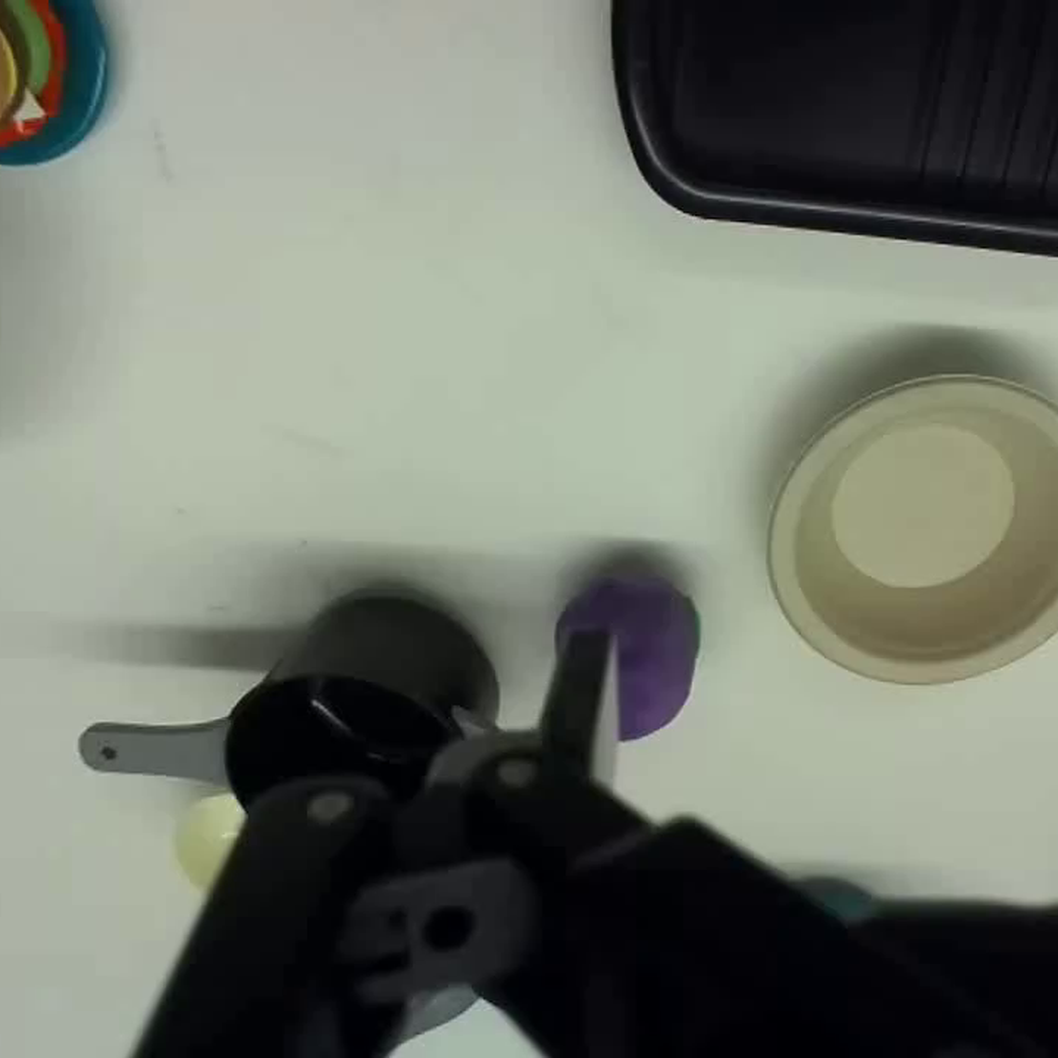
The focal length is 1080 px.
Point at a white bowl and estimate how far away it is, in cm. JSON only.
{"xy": [941, 534], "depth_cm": 52.7}
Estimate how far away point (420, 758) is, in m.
0.573
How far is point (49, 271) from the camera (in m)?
0.465
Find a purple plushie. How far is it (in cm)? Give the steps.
Location: (634, 607)
Endpoints: (598, 578), (680, 709)
Span in the image = sqrt((680 - 598)^2 + (709 - 578)^2) = 155 px
Actual span ≈ 7.2 cm
Depth = focal length * actual span / span in the image = 1080 * 7.2 / 155 = 50.2 cm
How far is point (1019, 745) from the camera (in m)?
0.591
